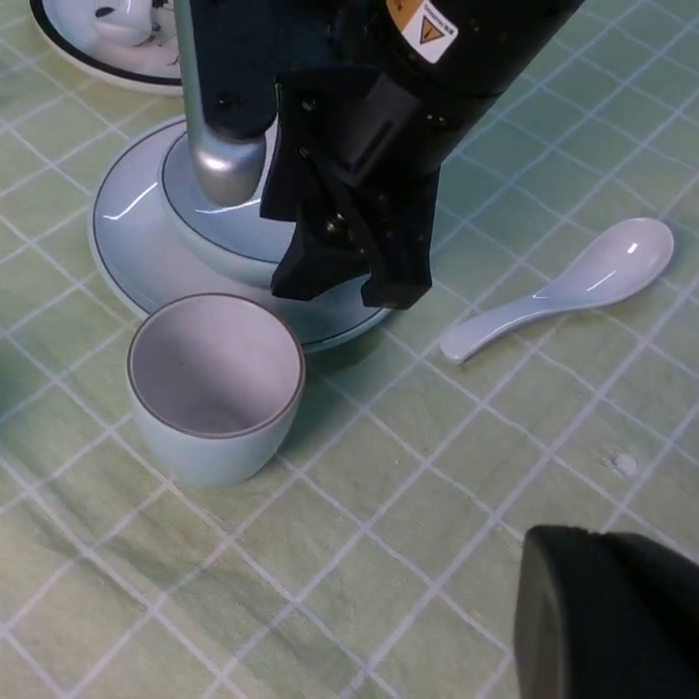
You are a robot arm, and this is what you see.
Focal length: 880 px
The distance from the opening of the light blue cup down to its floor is 6.9 cm.
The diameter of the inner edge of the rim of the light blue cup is 6.6 cm.
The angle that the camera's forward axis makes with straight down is 37 degrees.
